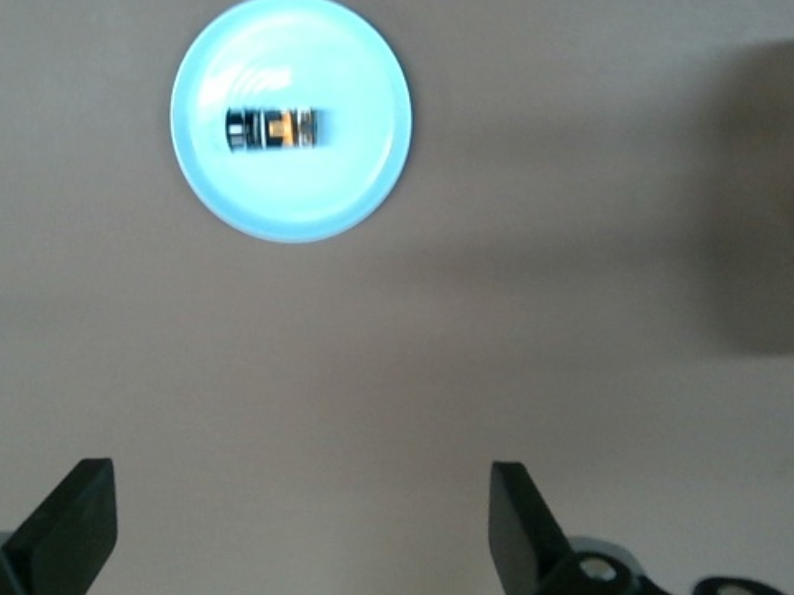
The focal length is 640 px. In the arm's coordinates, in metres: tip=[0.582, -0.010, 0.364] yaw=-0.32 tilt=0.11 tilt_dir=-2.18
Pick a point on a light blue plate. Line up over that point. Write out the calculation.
Light blue plate: pixel (304, 198)
Where the gripper would land: (343, 243)
Offset right in the image ≈ -0.031 m
Offset up in the image ≈ 0.038 m
Image right, in the arm's axes = (cos(yaw), sin(yaw)) = (cos(-0.32), sin(-0.32)) = (0.949, -0.315)
Image up, in the arm's axes = (-sin(yaw), cos(yaw)) = (0.315, 0.949)
Move = offset right × image right + offset up × image up = -0.031 × (0.949, -0.315) + 0.038 × (0.315, 0.949) = (-0.017, 0.046) m
Target = tip + move = (0.582, -0.010) + (-0.017, 0.046) = (0.565, 0.036) m
Distance to move = √((-0.017)² + 0.046²) = 0.049 m
Lined up before moving (within 0.02 m)? 0.049 ≥ 0.02, so no
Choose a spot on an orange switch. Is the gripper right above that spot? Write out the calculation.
Orange switch: pixel (273, 129)
Where the gripper would land: (343, 243)
Offset right in the image ≈ -0.050 m
Offset up in the image ≈ 0.093 m
Image right, in the arm's axes = (cos(yaw), sin(yaw)) = (cos(-0.32), sin(-0.32)) = (0.949, -0.315)
Image up, in the arm's axes = (-sin(yaw), cos(yaw)) = (0.315, 0.949)
Move = offset right × image right + offset up × image up = -0.050 × (0.949, -0.315) + 0.093 × (0.315, 0.949) = (-0.018, 0.104) m
Target = tip + move = (0.582, -0.010) + (-0.018, 0.104) = (0.564, 0.094) m
Distance to move = √((-0.018)² + 0.104²) = 0.106 m
Lined up (within 0.02 m)? 0.106 ≥ 0.02, so no
